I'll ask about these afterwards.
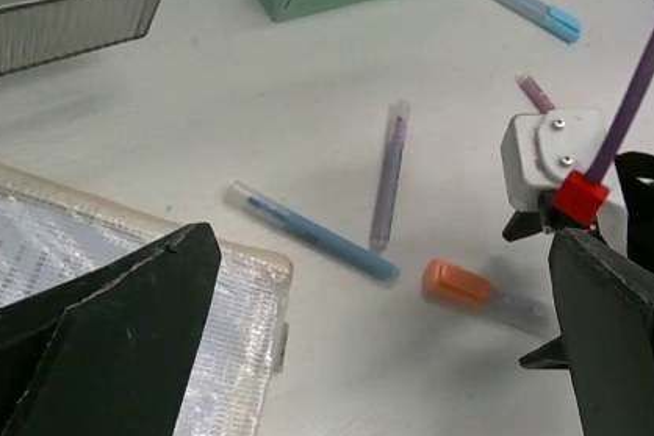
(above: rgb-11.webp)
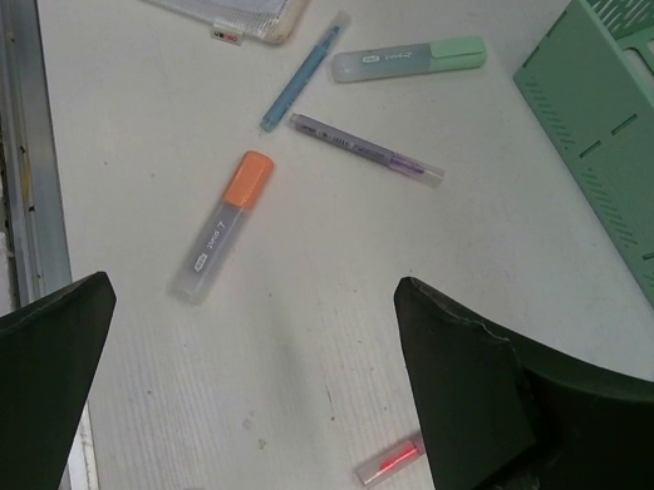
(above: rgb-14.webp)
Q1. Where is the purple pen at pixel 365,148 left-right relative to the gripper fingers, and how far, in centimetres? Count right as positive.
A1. +7.2

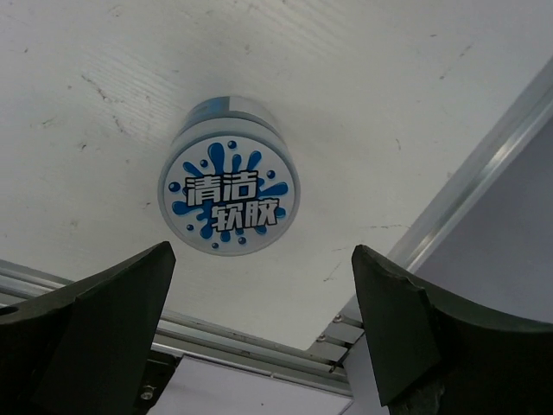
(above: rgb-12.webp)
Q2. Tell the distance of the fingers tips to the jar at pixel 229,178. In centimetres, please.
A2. 3.4

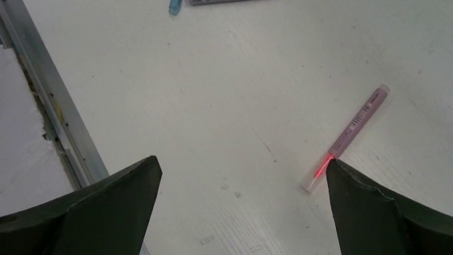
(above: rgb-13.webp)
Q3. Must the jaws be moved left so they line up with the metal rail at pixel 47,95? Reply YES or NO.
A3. YES

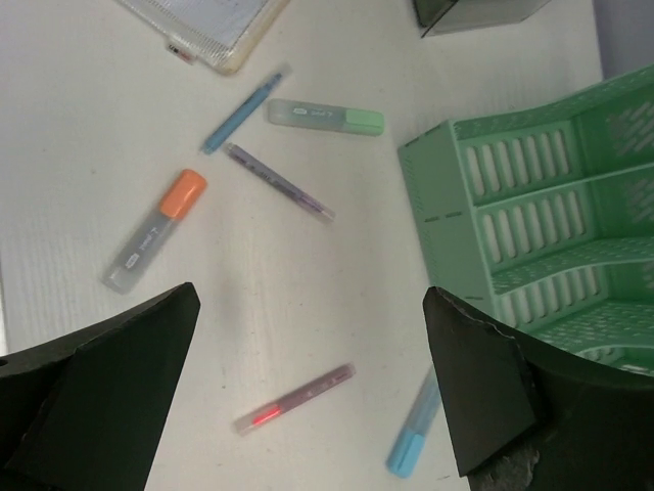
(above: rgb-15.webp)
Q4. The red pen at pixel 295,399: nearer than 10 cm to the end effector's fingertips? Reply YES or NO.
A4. NO

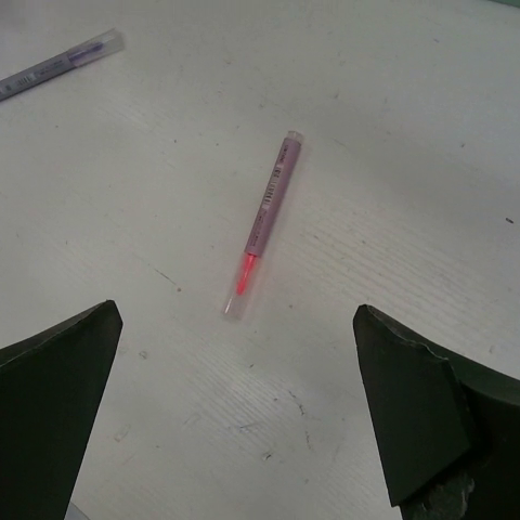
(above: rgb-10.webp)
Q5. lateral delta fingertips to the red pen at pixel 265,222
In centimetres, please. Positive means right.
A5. +1.3

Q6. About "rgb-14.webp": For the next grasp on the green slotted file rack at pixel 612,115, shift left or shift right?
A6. right

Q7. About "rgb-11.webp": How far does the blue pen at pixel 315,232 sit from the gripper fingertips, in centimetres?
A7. 23.3

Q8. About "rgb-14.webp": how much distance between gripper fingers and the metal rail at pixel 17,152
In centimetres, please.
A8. 31.1

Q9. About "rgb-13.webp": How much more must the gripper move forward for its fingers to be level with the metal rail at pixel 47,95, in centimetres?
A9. 20.0

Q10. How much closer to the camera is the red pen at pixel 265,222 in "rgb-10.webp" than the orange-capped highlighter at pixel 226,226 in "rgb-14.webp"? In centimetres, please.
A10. 8.4

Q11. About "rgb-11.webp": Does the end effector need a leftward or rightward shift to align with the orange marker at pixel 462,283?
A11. right

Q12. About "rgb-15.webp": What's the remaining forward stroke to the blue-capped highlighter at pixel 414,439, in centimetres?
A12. 2.4

